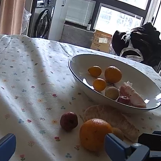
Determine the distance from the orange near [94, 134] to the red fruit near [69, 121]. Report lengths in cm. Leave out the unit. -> 4
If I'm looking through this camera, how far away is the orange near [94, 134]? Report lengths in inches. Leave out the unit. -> 8
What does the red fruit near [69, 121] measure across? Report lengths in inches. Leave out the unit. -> 1
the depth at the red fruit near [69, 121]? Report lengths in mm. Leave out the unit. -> 229
